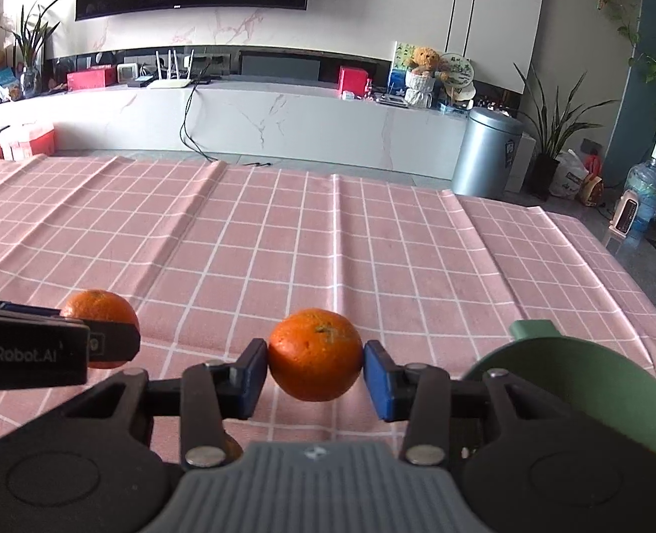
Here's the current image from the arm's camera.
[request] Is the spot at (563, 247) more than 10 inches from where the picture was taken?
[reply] Yes
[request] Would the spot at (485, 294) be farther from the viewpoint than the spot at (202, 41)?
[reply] No
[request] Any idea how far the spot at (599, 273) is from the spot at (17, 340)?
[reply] About 22.4 inches
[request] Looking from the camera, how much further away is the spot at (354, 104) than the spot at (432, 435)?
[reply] About 57.2 inches
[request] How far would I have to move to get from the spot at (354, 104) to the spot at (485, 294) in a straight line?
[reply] About 54.2 inches
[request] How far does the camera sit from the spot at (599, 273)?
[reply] About 16.3 inches
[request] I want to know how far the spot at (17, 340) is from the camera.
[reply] About 2.8 inches
